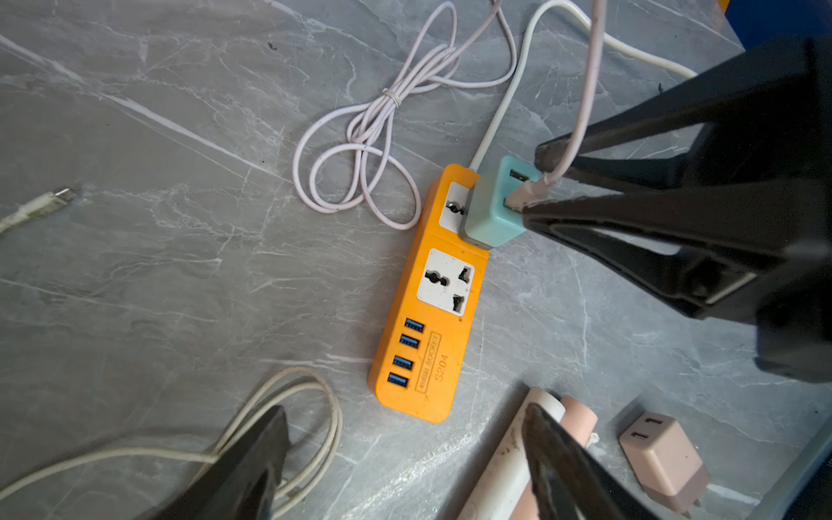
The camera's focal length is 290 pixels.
State whether the gripper appears to the left or right of the teal charger block at (x=492, y=224) in the photo.
left
Is the power strip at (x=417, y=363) within 190 mm of the gripper's fingertips, taking the shortest straight path? Write 1 for yes and 0 for no.
1
To get the teal charger block at (x=492, y=224) onto the power strip, is the required image direction down or up?
down
Determine whether a 70 mm forward translation of the gripper moves the fingertips beyond the point level with the teal charger block at (x=492, y=224). Write 1 for yes and 0 for no.
0
